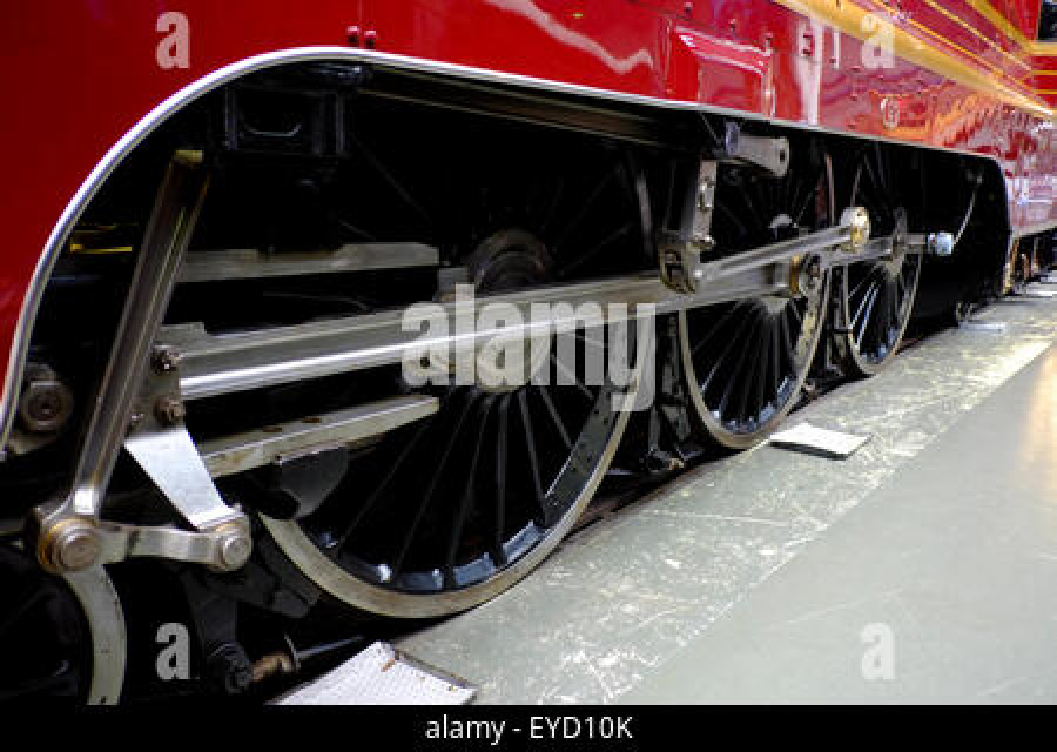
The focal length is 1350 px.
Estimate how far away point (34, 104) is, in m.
3.084
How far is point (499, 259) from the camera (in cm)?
492.8
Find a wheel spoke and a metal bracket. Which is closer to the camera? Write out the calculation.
Wheel spoke: at (466, 494), depth: about 496.4 cm
Metal bracket: at (153, 428), depth: about 371.2 cm
Comparison: 371.2 < 496.4
Answer: metal bracket
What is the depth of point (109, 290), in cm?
386.7
